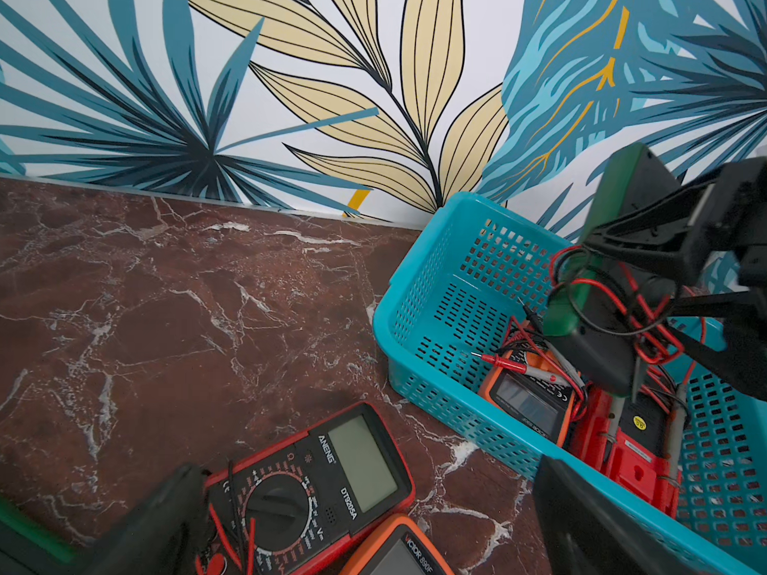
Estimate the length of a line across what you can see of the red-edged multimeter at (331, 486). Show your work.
Actual size ≈ 12.9 cm
Edges: (242, 538), (398, 449)
Size in the image = √((398 − 242)² + (538 − 449)²) = 180 px
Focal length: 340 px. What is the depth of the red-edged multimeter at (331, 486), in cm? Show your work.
Depth = focal length × actual size / size in the image = 340 × 12.9 / 180 = 24.4 cm
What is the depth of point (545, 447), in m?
0.244
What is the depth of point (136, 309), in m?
0.352
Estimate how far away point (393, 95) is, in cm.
42.9
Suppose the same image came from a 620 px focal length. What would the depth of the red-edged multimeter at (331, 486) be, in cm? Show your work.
Depth = focal length × actual size / size in the image = 620 × 12.9 / 180 = 44.4 cm
